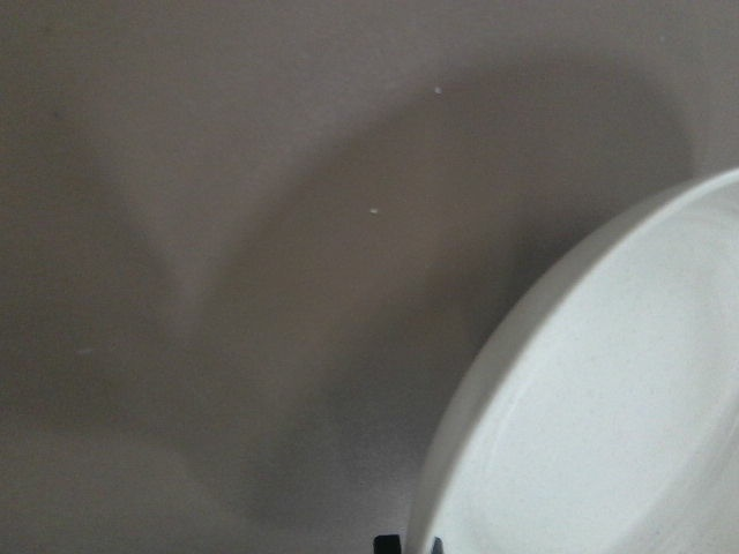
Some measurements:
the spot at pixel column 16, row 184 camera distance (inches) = 4.6
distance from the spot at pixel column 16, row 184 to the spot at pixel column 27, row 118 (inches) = 0.6
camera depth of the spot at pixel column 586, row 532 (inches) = 8.2
